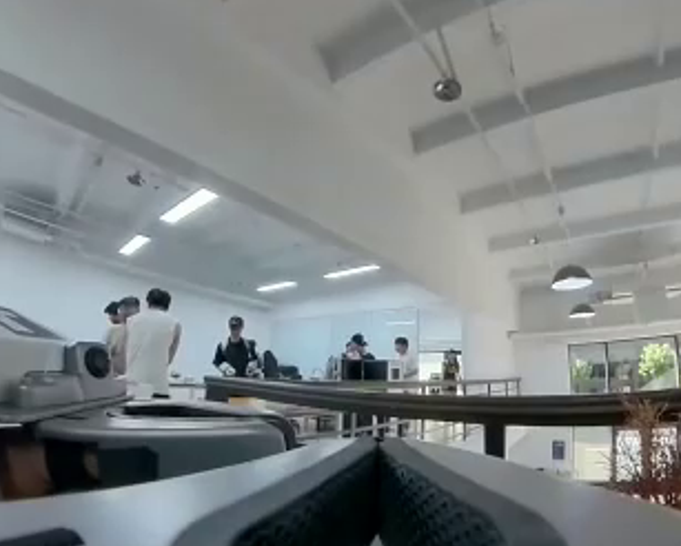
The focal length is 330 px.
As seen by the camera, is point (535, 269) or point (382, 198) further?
point (535, 269)

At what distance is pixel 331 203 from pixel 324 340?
3.888m

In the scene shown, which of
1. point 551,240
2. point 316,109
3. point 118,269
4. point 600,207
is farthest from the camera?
point 118,269

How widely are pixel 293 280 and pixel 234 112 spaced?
16.141 feet

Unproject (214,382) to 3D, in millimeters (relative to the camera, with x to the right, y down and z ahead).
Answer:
(-698, 592, 1754)

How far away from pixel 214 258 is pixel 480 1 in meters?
6.597

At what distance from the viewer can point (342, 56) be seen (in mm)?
2614

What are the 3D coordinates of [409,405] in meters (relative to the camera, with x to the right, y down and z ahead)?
(0.211, 0.420, 1.000)

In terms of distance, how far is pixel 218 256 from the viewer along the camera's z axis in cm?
712.3

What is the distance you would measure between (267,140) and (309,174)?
44.4 centimetres

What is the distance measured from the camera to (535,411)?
29.51 inches

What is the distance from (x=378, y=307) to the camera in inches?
233.90

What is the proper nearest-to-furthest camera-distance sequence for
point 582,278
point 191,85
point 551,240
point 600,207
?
1. point 191,85
2. point 582,278
3. point 600,207
4. point 551,240

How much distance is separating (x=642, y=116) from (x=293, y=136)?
372.5cm

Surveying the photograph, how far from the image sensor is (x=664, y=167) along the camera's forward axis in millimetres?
2967

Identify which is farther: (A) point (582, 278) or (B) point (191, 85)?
(A) point (582, 278)

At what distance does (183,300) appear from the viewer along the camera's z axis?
6.453 metres

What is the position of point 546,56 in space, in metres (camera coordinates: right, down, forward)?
(1.805, -1.997, 2.385)

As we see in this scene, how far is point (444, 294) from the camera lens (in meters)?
4.290

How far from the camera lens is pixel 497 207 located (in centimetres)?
465.0

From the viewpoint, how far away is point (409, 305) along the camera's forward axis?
18.678 ft

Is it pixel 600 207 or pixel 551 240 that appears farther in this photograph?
pixel 551 240

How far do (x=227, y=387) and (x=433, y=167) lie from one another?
3644 millimetres
